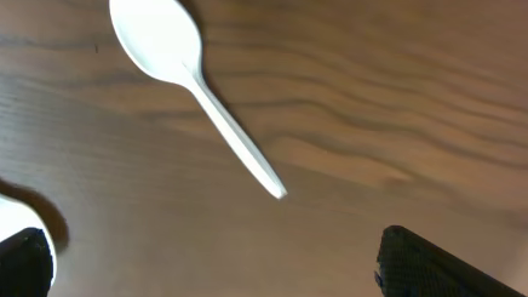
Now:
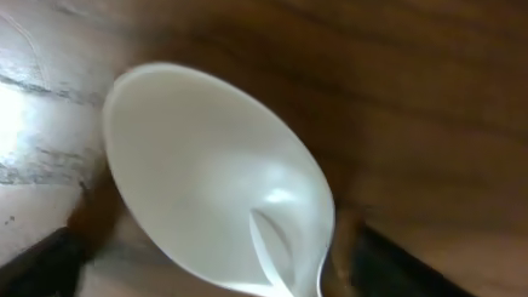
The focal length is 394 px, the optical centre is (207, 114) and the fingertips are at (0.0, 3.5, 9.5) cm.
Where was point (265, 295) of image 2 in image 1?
[177, 82]
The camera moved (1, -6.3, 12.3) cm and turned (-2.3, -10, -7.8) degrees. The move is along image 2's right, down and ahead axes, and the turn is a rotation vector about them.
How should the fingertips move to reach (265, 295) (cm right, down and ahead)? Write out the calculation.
Match in image 1: (177, 82)
Lens distortion: small
Without the rotation = (177, 82) rotated by (2.3, 10, 7.8) degrees = (252, 67)
Shift in y = 67 − 295 = -228 px
Pixels from centre = 67 − 114 = -47 px
Depth = (focal length × move down − pixels from centre × move ahead) ÷ shift = (394 × (-6.3) − (-47) × 12.3) ÷ (-228) = (-2482.2 − (-578.1)) ÷ (-228) = -1904.1 ÷ (-228) = 8.4 cm
Right of the camera = (x − centre x) × depth ÷ focal length = (265 − 207) × 8.4 ÷ 394 = 1.2 cm
Down from the camera = (y − centre y) × depth ÷ focal length = (295 − 114) × 8.4 ÷ 394 = 3.9 cm
Offset = (right, down, depth) − fingertips = (1.2, 3.9, 8.4) − (0.0, 3.5, 9.5) = (1.2, 0.4, -1.1) cm
Between the fingers? yes
